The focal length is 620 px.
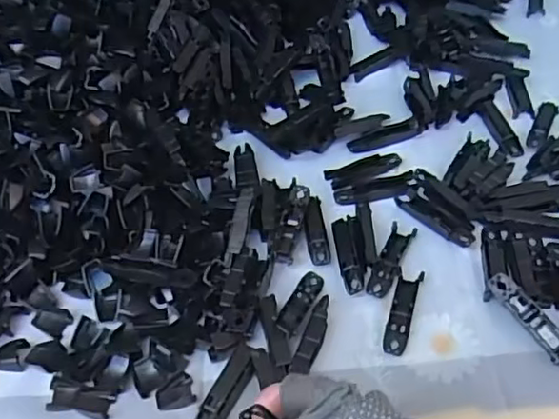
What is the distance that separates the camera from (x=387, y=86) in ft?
1.900

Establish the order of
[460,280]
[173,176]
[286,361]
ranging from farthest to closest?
[173,176] > [460,280] > [286,361]

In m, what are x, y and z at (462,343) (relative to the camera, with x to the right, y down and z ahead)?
(0.116, 0.085, 0.394)

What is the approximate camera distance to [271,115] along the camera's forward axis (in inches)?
22.21

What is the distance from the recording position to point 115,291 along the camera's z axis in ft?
1.413

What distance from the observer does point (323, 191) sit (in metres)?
0.486

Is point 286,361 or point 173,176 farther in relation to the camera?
point 173,176

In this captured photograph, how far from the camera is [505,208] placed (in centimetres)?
45.7

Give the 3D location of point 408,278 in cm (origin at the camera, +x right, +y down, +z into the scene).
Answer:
(8.9, 4.8, 42.7)

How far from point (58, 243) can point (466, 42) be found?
42.6cm

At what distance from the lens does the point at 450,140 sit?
20.42 inches

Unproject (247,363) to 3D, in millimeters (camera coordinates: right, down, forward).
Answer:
(-20, 94, 380)

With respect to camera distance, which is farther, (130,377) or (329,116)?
(329,116)

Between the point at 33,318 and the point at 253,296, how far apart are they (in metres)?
0.148

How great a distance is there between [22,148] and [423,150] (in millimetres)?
325

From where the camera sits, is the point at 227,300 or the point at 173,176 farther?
the point at 173,176

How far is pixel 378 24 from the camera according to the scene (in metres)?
0.652

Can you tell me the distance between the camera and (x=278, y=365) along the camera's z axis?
0.379 meters

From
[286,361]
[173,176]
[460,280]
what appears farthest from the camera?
[173,176]

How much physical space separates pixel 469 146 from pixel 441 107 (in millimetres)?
55

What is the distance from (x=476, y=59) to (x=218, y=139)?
10.04 inches

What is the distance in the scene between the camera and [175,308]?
417 millimetres

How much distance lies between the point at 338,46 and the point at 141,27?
189 millimetres
